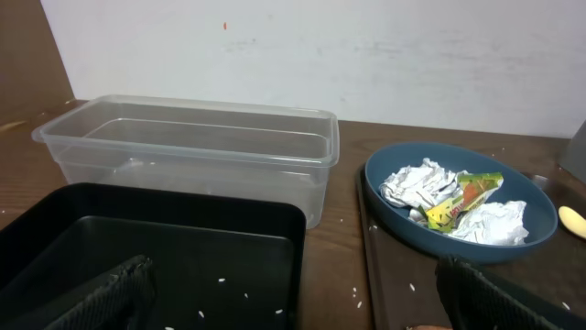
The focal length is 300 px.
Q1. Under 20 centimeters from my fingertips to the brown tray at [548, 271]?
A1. Nope

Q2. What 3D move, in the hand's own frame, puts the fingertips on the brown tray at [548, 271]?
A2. Right by 25.6 centimeters / down by 15.6 centimeters / forward by 15.1 centimeters

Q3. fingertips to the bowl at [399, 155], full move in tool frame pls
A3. Right by 14.6 centimeters / down by 9.8 centimeters / forward by 30.9 centimeters

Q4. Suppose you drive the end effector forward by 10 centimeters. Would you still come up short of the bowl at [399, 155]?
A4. Yep

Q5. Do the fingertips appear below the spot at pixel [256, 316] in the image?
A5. Nope

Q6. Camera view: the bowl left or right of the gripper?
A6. Right

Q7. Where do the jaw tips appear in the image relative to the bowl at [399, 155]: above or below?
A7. Below

